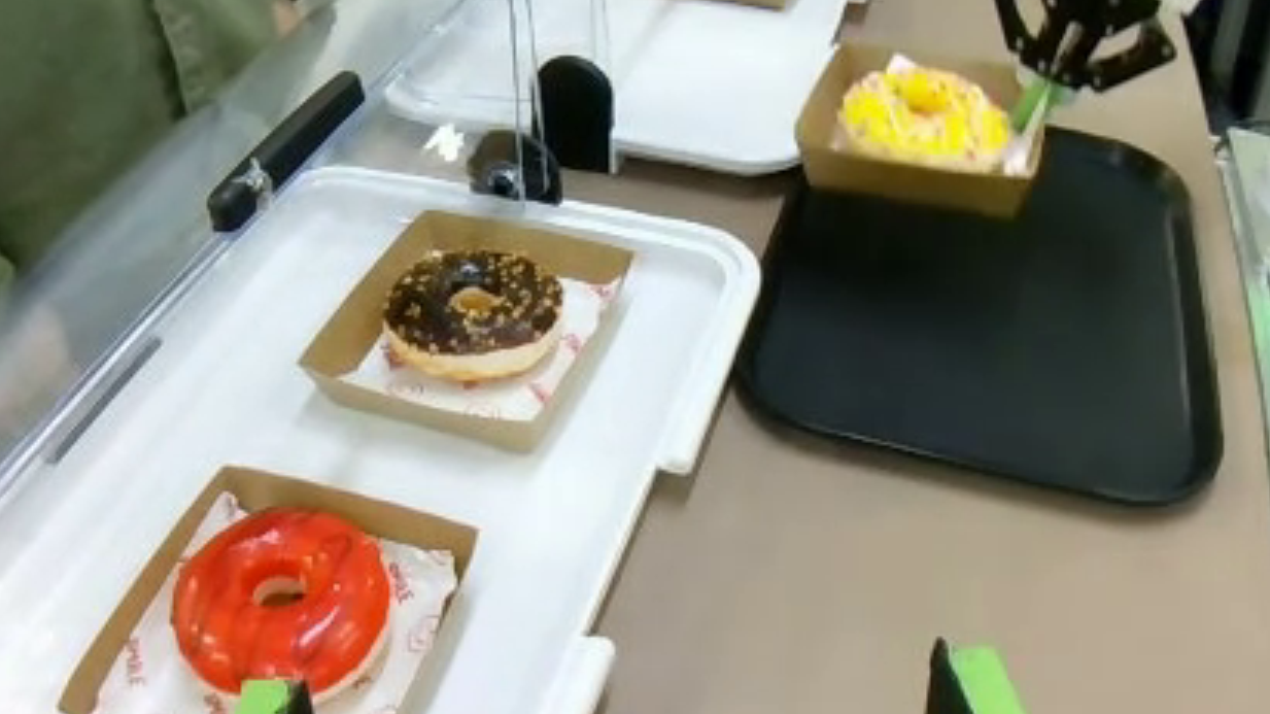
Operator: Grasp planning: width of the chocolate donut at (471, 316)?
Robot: roughly 9.3 centimeters
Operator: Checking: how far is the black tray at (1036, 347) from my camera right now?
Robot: roughly 58.0 centimeters
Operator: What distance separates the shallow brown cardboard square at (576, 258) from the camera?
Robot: roughly 62.2 centimeters
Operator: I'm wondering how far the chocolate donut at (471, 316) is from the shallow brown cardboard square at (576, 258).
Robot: roughly 8.2 centimeters
